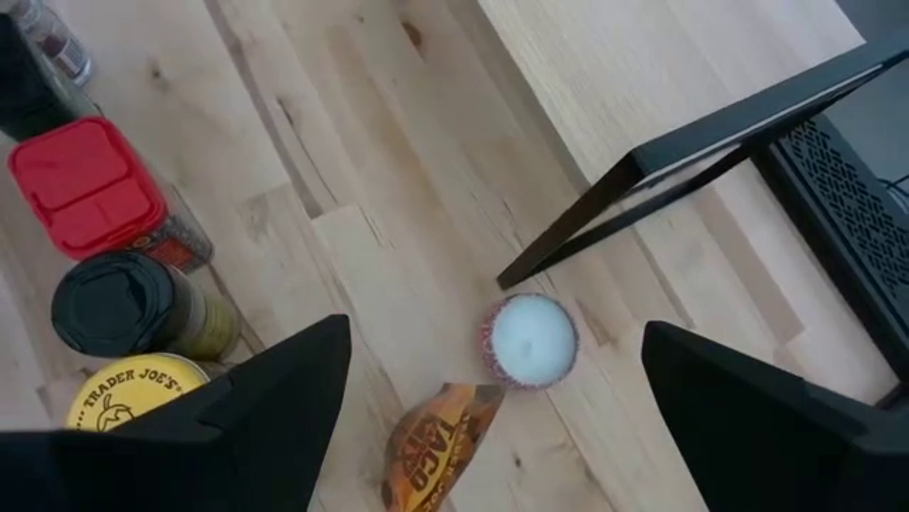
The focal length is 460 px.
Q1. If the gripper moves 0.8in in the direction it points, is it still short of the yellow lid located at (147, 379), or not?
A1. yes

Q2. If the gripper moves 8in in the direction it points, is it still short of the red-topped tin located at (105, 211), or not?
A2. no

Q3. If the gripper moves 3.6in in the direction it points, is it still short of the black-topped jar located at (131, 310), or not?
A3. no

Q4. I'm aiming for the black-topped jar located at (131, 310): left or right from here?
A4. left

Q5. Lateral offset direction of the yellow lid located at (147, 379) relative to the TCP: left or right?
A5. left

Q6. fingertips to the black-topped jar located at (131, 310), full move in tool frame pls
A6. 5.6in left, 1.1in down, 2.7in forward

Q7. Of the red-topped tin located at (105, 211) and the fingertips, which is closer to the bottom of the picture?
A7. the fingertips

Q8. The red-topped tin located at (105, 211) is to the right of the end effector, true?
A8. no

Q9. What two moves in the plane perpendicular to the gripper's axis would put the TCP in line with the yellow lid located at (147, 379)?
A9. 5.1in left, 1.9in down

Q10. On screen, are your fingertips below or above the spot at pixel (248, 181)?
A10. below

